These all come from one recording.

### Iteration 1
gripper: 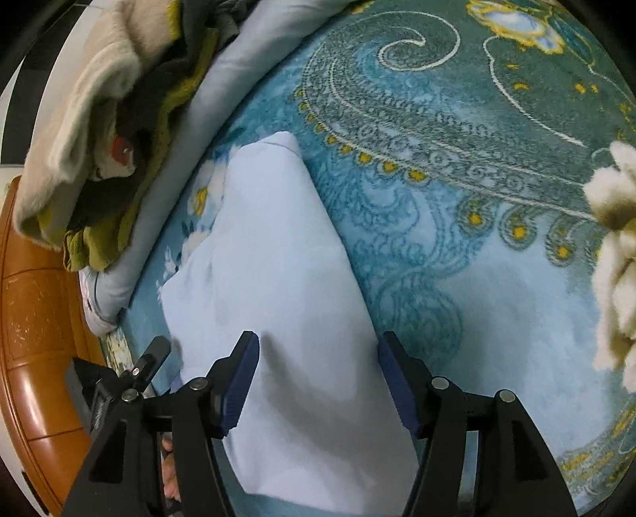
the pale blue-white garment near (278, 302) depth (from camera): 13.8cm.
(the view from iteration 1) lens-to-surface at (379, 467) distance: 11.1cm.
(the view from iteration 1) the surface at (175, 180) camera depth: 20.9cm.

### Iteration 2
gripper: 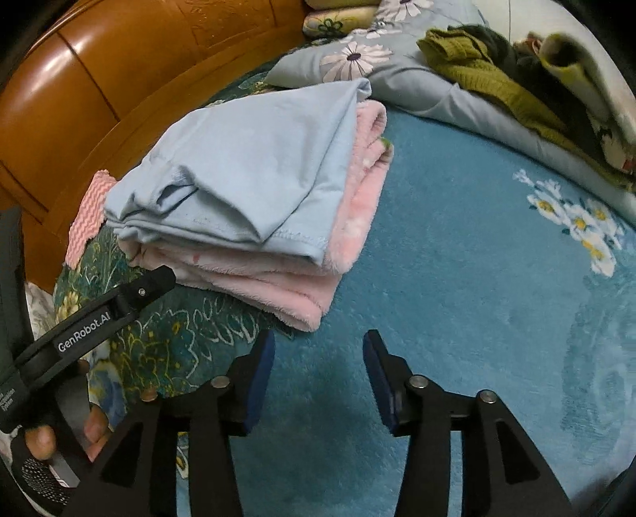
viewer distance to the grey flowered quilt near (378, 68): 25.8cm.
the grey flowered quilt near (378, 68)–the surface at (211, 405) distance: 41.7cm.
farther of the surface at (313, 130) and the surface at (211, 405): The surface at (313, 130).
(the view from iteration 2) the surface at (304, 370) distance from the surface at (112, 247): 32.9cm.
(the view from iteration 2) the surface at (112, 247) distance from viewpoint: 26.9cm.
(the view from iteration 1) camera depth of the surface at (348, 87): 13.3cm.
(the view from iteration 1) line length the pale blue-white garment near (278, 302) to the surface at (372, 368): 6.4cm.
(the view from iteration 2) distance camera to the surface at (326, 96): 15.0cm.
